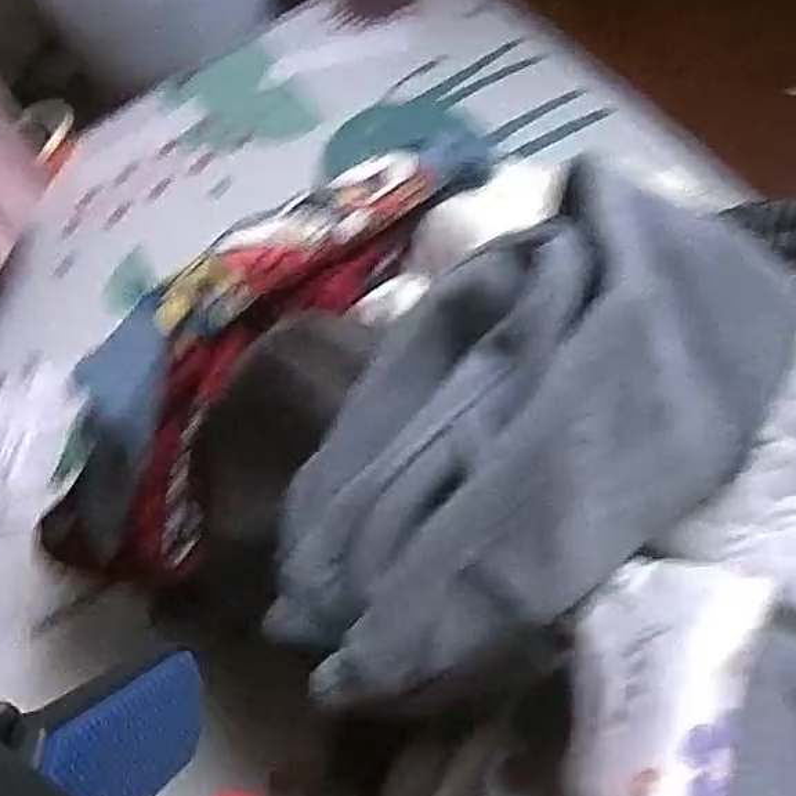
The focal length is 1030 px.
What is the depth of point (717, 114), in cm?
88.8
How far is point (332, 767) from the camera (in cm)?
59.5
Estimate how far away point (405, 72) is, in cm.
103.5
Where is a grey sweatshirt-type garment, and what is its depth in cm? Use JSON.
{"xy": [588, 373], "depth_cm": 46.1}
